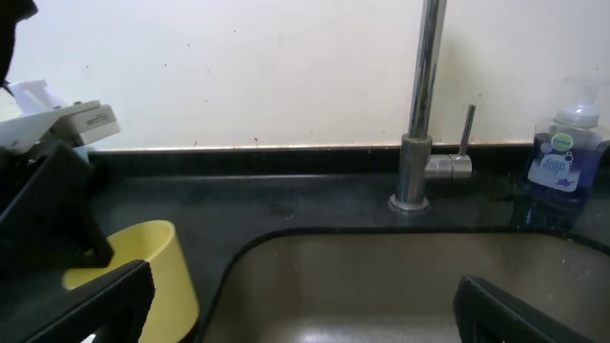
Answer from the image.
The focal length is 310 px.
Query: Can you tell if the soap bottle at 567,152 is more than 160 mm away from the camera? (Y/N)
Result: Y
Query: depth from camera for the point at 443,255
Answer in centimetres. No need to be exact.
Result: Roughly 38 cm
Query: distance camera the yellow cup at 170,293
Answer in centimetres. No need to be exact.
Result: Roughly 22 cm
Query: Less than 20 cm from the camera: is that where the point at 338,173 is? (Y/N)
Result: N
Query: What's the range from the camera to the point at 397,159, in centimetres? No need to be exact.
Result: Roughly 48 cm
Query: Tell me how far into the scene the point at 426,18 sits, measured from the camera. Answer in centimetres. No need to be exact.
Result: Roughly 33 cm
